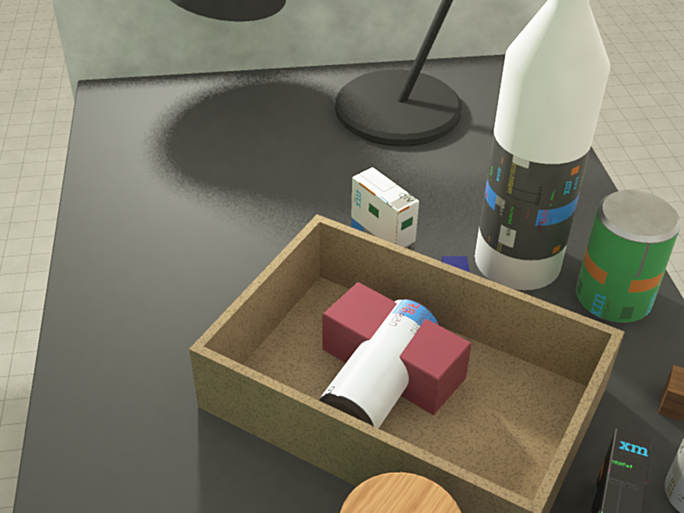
From the viewpoint of this photo, the box seen at (384,209) is 34 in away.
Depth comparison of the can seen at (378,367) and the spot at (677,280): the farther is the spot at (677,280).
The Euclidean distance from the box seen at (384,209) to the can seen at (378,367) measures 7 in.
For the block seen at (421,357) versus the spot at (241,45), closer to the camera is the block seen at (421,357).
The spot at (365,132) and the block seen at (421,357) are 16 in apart.
Comparing the spot at (333,227) with the spot at (103,89), the nearer to the camera is the spot at (333,227).
